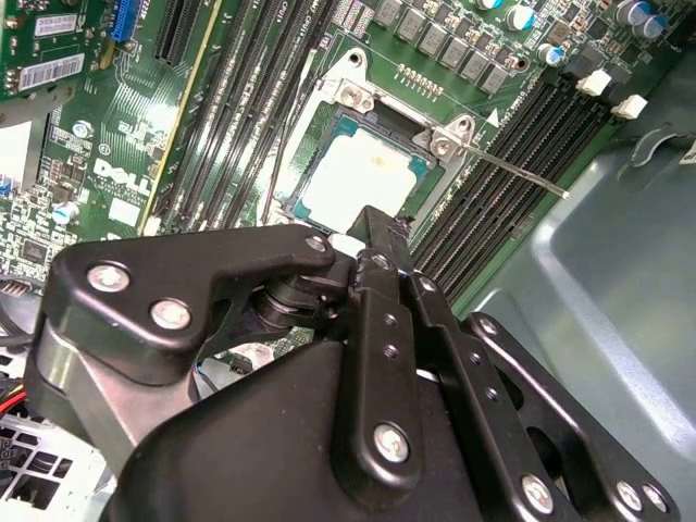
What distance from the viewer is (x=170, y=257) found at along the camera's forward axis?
0.260 ft

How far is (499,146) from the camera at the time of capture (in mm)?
195

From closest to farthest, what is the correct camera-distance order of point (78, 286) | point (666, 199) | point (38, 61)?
point (78, 286) < point (38, 61) < point (666, 199)

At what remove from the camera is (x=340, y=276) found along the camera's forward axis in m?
0.114

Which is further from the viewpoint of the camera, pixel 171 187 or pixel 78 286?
pixel 171 187

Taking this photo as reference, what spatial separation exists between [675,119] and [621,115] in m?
0.020

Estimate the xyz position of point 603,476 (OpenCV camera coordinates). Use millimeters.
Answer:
(50, 42, 83)

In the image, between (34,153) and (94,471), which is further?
(94,471)

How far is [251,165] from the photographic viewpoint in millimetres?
199

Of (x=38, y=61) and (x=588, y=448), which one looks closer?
(x=588, y=448)

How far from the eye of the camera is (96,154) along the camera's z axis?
7.73 inches

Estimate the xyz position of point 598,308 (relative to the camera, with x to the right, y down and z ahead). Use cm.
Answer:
(10.0, 2.0, 17.0)

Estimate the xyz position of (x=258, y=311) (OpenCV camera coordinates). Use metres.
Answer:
(-0.022, 0.013, 0.107)

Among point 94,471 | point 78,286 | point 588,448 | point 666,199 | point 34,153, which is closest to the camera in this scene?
point 78,286

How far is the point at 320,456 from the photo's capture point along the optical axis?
62 mm

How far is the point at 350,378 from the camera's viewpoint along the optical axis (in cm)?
7.2

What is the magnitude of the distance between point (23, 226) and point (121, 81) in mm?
97

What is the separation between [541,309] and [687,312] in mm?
61

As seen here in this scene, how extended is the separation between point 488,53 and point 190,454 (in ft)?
0.591

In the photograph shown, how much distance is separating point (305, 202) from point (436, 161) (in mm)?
64

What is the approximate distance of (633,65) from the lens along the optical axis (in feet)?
0.587

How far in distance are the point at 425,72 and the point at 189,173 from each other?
0.114 meters

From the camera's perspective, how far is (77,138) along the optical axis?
192 millimetres
